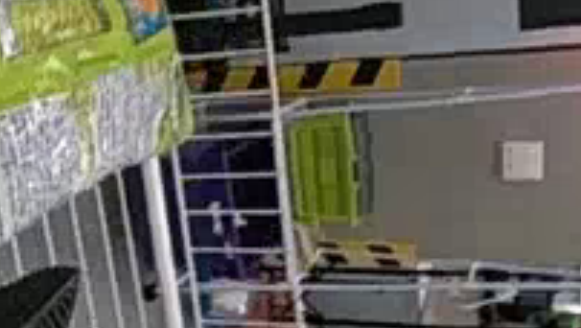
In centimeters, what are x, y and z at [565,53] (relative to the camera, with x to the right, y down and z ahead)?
(85.7, -34.4, 186.6)

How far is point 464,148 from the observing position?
78.70 inches

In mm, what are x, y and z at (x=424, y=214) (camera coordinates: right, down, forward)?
(454, 167, 2104)

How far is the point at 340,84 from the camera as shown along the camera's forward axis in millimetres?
2035

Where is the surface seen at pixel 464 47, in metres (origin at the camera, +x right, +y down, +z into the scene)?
(0.555, -0.371, 1.928)

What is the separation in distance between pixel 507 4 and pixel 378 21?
60.1cm

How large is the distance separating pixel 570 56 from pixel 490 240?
64.7cm

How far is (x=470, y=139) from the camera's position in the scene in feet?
6.52

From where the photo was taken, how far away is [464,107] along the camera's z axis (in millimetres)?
1970

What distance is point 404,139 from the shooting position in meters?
2.06

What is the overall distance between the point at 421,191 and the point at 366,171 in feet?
0.87

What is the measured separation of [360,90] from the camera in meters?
2.01

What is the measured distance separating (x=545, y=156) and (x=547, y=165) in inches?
1.13

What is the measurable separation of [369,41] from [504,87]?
1.509 ft

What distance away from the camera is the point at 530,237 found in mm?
1992

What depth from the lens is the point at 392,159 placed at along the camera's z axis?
209.5cm

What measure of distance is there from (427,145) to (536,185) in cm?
36.7

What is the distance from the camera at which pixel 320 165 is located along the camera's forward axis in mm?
1803
